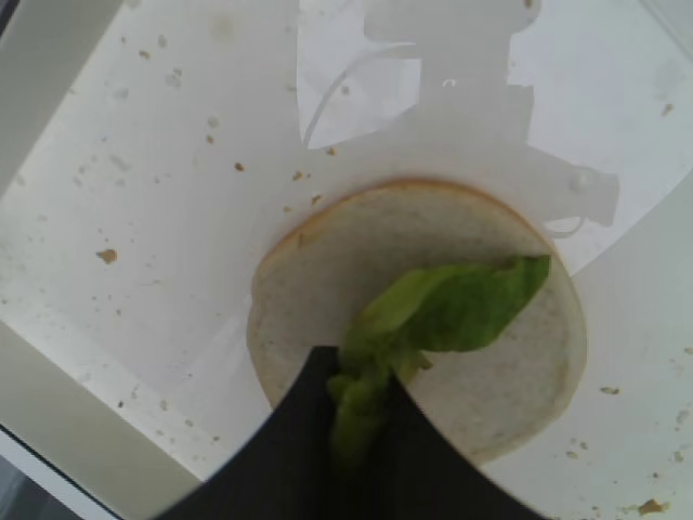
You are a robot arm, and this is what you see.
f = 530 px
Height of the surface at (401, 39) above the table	0.000m.
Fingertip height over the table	0.045m.
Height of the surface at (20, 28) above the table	0.020m.
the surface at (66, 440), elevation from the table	0.016m.
